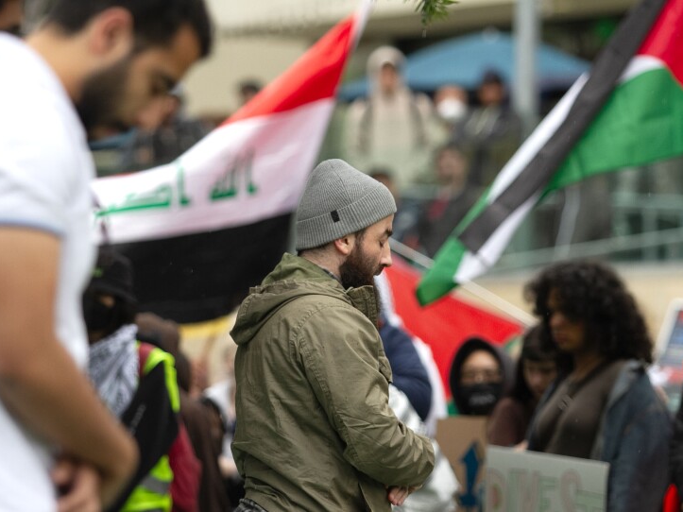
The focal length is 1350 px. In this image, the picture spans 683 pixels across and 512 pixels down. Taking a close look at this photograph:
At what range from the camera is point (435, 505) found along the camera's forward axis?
5279 millimetres

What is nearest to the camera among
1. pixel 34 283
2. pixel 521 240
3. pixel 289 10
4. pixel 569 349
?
pixel 34 283

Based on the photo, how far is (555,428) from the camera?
567cm

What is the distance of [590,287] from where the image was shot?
19.2 ft

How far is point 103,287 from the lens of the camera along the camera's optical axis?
15.6 ft

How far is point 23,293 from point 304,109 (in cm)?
525

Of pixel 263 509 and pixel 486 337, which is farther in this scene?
pixel 486 337

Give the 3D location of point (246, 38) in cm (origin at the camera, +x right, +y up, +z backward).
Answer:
(-180, 411, -2548)

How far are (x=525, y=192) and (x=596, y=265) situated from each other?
771 mm

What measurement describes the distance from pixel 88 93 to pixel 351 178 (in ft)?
6.79

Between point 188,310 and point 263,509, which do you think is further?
point 188,310

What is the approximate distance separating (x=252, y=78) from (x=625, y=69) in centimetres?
1912

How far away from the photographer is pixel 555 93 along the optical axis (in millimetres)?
19012

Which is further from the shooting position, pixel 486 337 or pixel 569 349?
pixel 486 337

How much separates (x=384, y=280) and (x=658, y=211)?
6.68 m

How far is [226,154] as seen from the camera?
6.79 metres

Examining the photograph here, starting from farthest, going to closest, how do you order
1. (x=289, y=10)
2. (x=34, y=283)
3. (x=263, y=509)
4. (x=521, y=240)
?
(x=289, y=10) → (x=521, y=240) → (x=263, y=509) → (x=34, y=283)

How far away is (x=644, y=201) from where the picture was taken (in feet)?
43.6

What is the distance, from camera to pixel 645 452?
5.36 meters

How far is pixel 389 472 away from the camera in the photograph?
3806mm

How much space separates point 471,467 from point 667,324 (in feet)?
13.9

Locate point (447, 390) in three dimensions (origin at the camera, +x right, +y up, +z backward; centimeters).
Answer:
(63, -81, -807)

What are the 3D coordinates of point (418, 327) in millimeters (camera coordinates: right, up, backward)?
(479, -446, -8434)
